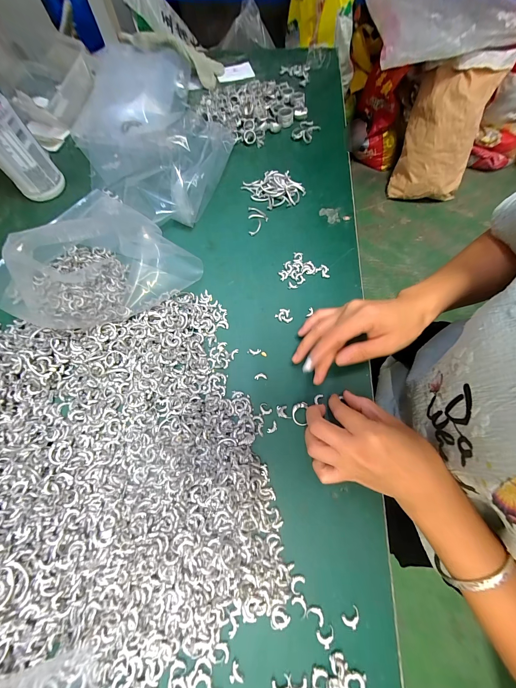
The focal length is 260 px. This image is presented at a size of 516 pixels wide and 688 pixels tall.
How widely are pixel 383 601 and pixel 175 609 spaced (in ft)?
0.60

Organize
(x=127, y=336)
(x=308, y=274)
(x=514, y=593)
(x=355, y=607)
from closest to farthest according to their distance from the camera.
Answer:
(x=514, y=593), (x=355, y=607), (x=127, y=336), (x=308, y=274)

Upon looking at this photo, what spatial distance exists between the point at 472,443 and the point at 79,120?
750mm

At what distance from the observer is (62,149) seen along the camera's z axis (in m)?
0.47

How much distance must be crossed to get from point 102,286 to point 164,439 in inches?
8.53

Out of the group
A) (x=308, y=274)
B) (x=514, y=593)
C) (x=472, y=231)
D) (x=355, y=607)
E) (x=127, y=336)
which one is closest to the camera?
(x=514, y=593)

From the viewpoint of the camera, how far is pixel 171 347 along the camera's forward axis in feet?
1.02

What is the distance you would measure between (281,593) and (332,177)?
54.1 cm

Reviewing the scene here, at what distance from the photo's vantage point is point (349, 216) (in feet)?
1.28

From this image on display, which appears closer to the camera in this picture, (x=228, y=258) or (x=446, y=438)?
(x=446, y=438)

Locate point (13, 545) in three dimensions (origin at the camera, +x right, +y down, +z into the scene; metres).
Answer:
(-0.219, 0.180, 0.233)

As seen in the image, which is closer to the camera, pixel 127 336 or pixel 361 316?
pixel 361 316

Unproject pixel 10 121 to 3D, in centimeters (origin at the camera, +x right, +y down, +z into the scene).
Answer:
(-32.4, -29.2, 34.0)

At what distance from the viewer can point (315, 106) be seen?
0.48m

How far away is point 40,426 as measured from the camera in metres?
0.28

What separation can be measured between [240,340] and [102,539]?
236 millimetres

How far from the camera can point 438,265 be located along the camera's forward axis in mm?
1277

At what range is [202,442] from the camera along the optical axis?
276 millimetres

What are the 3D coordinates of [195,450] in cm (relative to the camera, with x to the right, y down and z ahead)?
(-6.7, 11.3, 27.7)

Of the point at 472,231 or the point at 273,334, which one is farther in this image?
the point at 472,231

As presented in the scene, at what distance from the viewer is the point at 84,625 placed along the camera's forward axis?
0.22m

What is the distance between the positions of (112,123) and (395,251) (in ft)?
4.04

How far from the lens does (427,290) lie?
284mm
